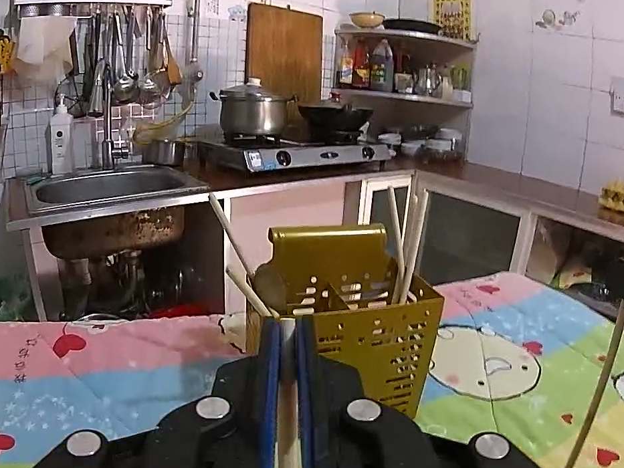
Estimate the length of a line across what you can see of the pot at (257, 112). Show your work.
True size ≈ 23.3 cm
Edges: (221, 106), (287, 108)
Apparent size = √((287 − 221)² + (108 − 106)²) = 66 px
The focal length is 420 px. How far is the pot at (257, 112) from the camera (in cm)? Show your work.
Distance = focal length × true size / apparent size = 420 × 23.3 / 66 = 148.3 cm
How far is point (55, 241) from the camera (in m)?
1.012
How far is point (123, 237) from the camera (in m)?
1.092
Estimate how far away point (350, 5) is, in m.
1.989
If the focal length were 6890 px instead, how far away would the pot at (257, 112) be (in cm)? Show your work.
Distance = focal length × true size / apparent size = 6890 × 23.3 / 66 = 2432.4 cm
